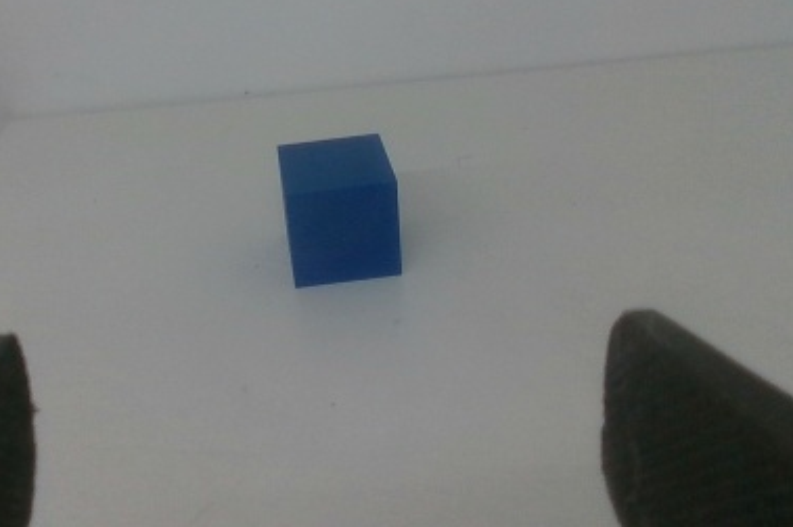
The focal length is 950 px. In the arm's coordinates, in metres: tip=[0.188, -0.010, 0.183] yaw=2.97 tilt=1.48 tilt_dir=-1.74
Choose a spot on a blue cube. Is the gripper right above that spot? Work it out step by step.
Blue cube: at (340, 180)
Where the gripper would land: below the picture
Error right in the picture ~ 0.008 m
Error up in the picture ~ 0.273 m
Picture right, in the arm's axes = (cos(yaw), sin(yaw)) = (cos(2.97), sin(2.97)) = (-0.985, 0.171)
Picture up, in the arm's axes = (-sin(yaw), cos(yaw)) = (-0.171, -0.985)
Move = error right * picture right + error up * picture up = 0.008 * (-0.985, 0.171) + 0.273 * (-0.171, -0.985) = (-0.055, -0.268) m
Goal = tip + move = (0.188, -0.010) + (-0.055, -0.268) = (0.133, -0.278) m
Distance to move = sqrt((-0.055)**2 + (-0.268)**2) = 0.274 m
Lined up (within 0.02 m)? 0.274 >= 0.02, so no
